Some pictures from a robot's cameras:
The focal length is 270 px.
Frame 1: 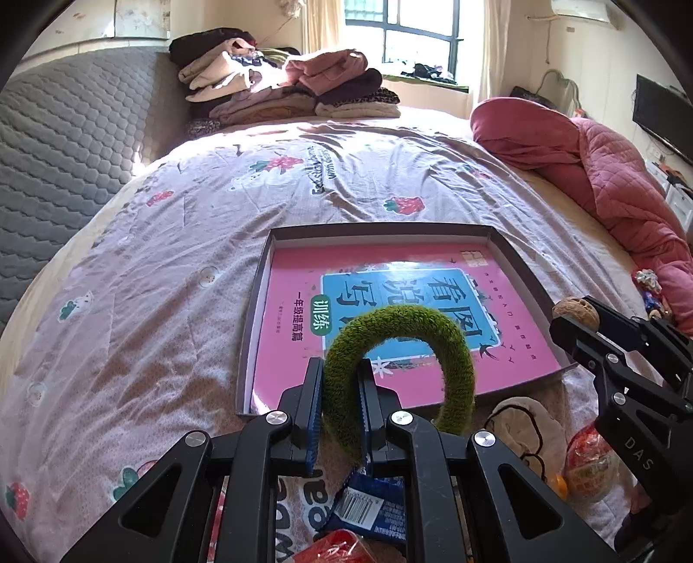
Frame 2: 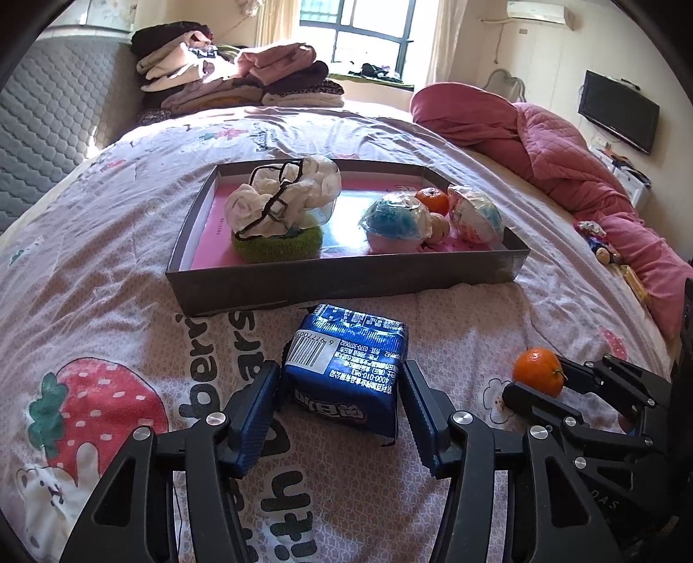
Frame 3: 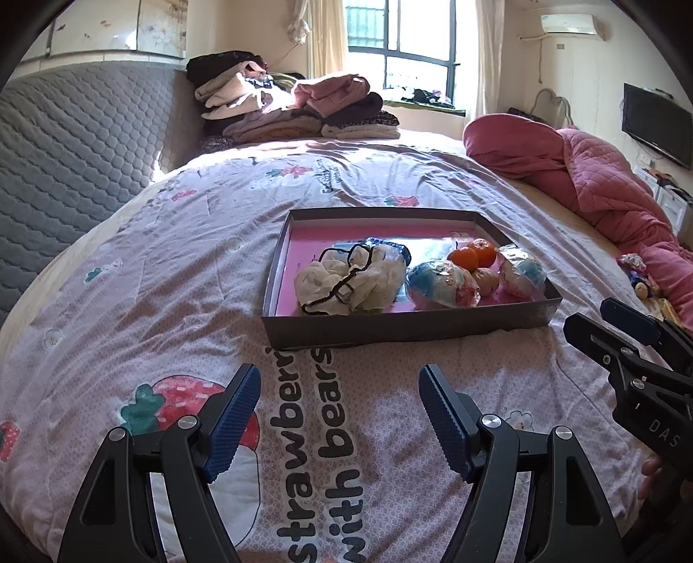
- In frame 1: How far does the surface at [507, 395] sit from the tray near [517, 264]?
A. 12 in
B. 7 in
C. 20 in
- B
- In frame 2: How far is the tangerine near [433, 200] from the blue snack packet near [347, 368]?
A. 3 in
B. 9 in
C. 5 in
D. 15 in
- B
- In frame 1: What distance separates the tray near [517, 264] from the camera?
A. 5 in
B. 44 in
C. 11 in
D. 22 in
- C
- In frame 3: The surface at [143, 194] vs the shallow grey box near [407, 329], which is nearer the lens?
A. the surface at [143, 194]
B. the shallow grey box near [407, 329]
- B
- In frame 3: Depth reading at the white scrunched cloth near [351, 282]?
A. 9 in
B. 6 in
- B
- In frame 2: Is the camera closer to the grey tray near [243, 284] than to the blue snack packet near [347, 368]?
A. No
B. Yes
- A
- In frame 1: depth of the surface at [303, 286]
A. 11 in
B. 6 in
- A
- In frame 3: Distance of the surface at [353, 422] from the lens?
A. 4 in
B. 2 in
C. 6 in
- C
